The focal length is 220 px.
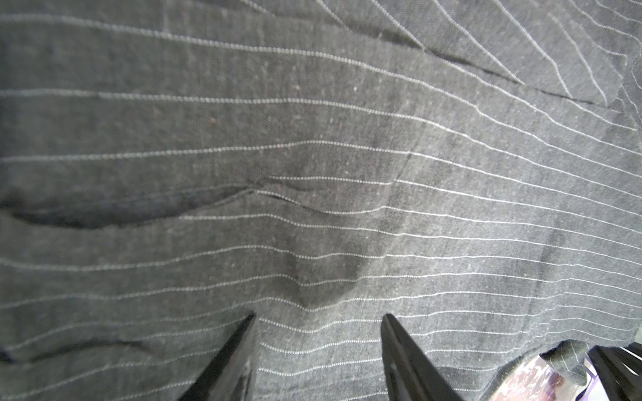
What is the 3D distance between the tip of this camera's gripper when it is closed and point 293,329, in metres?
0.012

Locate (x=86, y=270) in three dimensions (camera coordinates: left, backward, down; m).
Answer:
(0.066, -0.064, 0.019)

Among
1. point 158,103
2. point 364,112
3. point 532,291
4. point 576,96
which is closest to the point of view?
point 158,103

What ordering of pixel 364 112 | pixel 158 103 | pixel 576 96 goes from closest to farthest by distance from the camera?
1. pixel 158 103
2. pixel 364 112
3. pixel 576 96

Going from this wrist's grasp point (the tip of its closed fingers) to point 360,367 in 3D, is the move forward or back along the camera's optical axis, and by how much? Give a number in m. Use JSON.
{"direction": "forward", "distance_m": 0.033}

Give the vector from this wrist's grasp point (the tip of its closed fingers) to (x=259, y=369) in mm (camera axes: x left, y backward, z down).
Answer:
(26, -4, 19)

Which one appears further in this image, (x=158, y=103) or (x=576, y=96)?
(x=576, y=96)

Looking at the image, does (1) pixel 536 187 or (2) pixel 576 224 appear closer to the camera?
(1) pixel 536 187

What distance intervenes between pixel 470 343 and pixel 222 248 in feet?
0.588

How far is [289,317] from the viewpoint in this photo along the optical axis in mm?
97

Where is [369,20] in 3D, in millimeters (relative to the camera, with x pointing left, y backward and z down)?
(-17, -76, -56)

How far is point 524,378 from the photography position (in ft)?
0.852

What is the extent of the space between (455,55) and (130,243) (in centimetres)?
13.3

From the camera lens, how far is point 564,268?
18.5 centimetres

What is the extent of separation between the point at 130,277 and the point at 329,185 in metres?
0.071

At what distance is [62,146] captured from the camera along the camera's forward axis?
0.182 feet

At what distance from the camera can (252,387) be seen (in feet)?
0.285

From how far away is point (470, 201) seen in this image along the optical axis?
119mm

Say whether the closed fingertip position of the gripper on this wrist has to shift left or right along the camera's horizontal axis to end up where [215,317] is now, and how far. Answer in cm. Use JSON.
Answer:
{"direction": "left", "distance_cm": 3.8}

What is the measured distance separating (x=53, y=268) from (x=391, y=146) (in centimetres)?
11.2

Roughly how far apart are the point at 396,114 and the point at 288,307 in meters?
0.086

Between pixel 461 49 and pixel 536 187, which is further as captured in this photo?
pixel 536 187

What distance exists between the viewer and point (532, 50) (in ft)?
0.352

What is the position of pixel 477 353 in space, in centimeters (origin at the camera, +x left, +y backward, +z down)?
(-11.4, -16.2, 10.4)

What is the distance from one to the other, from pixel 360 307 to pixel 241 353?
6.1 centimetres

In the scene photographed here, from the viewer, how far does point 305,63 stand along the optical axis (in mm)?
72

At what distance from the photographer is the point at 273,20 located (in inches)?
2.59
